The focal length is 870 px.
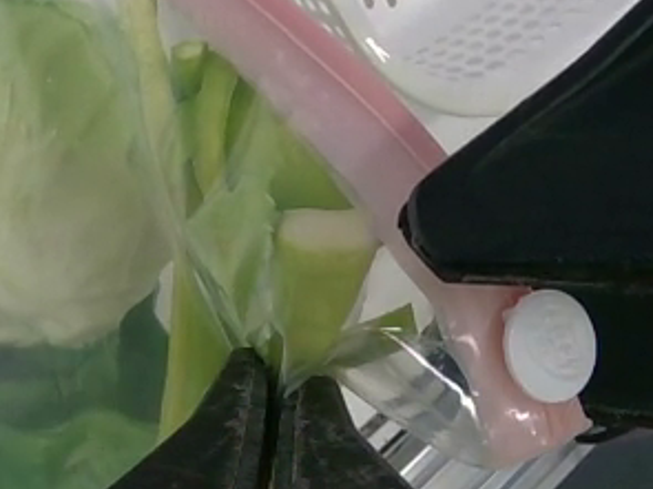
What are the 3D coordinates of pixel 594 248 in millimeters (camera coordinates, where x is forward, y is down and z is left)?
(99, 1, -30)

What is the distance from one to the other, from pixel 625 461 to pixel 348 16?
369mm

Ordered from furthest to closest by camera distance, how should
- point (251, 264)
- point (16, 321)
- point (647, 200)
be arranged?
point (16, 321), point (251, 264), point (647, 200)

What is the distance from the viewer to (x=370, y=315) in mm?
135

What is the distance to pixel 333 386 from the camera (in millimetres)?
121

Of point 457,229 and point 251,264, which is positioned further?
point 251,264

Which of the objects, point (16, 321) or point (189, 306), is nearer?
point (189, 306)

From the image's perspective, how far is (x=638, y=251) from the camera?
9.7cm

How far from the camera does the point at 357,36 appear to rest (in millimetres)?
298

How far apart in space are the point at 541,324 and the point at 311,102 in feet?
0.168

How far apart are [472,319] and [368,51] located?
0.643 feet

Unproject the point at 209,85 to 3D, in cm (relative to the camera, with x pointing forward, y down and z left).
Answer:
(15.7, -2.9, 2.1)

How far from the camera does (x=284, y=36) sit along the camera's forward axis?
146 mm

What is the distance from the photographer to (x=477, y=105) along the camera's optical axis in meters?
0.329

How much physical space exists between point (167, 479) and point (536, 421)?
5.7 centimetres

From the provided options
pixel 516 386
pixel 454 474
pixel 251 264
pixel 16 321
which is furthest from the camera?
pixel 454 474

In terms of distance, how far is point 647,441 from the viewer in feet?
1.790

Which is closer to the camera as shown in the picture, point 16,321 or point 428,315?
point 428,315

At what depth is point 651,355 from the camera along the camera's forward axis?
0.408 feet

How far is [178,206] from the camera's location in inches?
6.46

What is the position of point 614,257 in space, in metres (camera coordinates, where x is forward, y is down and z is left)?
(0.099, 0.002, -0.033)

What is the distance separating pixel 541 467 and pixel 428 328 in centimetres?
40.5

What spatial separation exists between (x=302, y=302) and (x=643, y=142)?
0.194 ft
